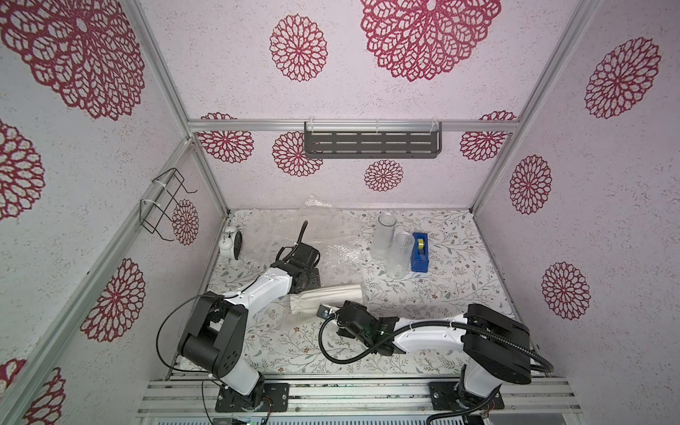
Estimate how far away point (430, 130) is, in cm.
95.0
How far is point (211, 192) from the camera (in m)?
1.155
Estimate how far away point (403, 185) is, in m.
1.190
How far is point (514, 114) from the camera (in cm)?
93.7
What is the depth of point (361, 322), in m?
0.633
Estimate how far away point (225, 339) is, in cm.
44.8
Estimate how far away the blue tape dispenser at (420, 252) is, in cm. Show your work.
Opposite edges: (420, 232), (420, 271)
True size ≈ 15.5 cm
Size in pixels = 271 - 232 = 39 px
Focal length ≈ 260 px
Depth = focal length · true size / size in pixels = 260 · 15.5 / 39 = 103.3 cm
